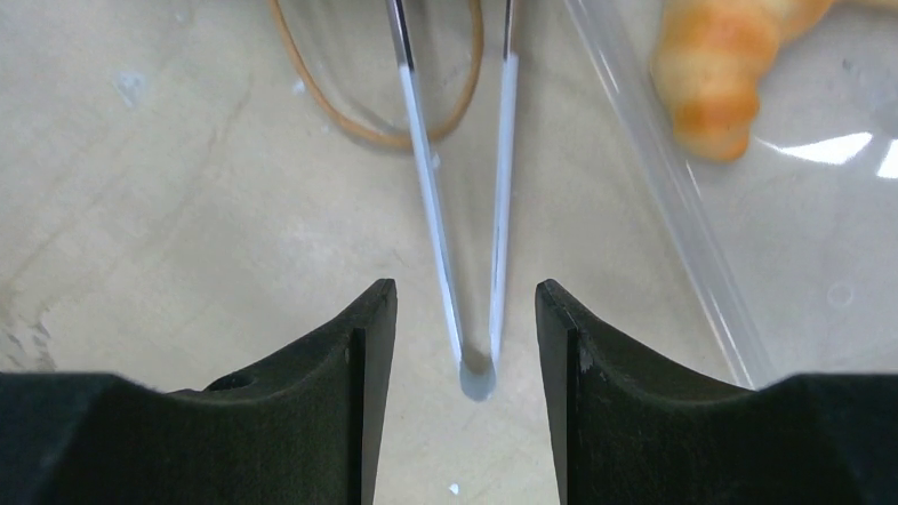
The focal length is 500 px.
Only counting the approach direction, the croissant at column 746, row 1 is forward of the fingertip plane by 8.2cm.
The off-center distance of the croissant at column 746, row 1 from the gripper centerline is 9.3cm right.
